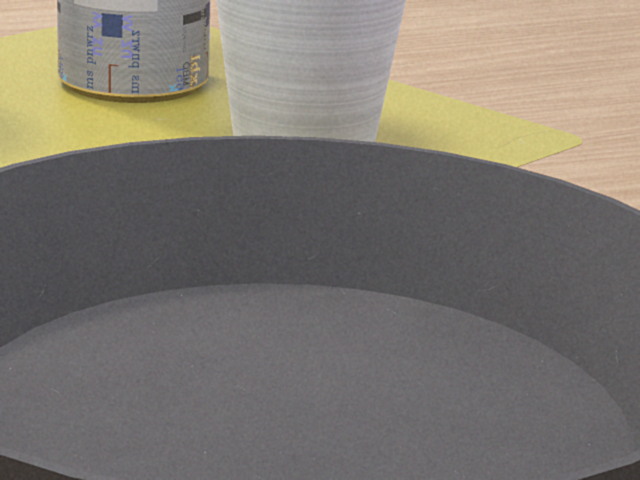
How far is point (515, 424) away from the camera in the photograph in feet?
1.604

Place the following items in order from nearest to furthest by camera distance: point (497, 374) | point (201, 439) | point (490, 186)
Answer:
1. point (201, 439)
2. point (497, 374)
3. point (490, 186)

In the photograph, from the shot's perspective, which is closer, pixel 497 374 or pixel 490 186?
pixel 497 374

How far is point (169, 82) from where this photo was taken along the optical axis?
757 millimetres

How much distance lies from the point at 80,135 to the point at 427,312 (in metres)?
0.215

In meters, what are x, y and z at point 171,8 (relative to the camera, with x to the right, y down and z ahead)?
(-0.062, -0.097, 0.746)

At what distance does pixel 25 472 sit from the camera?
14.83 inches

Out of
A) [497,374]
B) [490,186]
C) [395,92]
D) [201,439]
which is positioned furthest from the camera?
[395,92]

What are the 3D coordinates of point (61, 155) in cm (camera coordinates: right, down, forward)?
(-8.0, -2.6, 55.5)

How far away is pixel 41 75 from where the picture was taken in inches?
31.15

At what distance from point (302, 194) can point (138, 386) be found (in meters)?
0.106

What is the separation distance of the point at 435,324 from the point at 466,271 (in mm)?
23

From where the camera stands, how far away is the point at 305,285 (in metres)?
0.573

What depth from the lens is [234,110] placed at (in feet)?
2.236

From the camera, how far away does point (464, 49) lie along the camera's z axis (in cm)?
86.6

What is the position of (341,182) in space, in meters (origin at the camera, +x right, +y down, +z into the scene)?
(0.007, -0.019, 0.578)

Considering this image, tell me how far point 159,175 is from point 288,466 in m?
0.141

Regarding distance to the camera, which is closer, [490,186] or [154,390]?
[154,390]

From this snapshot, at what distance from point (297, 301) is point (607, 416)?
4.42 inches

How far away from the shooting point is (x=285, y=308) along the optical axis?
555 millimetres

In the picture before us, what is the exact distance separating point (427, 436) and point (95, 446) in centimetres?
8.9

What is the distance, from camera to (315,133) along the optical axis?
26.26 inches
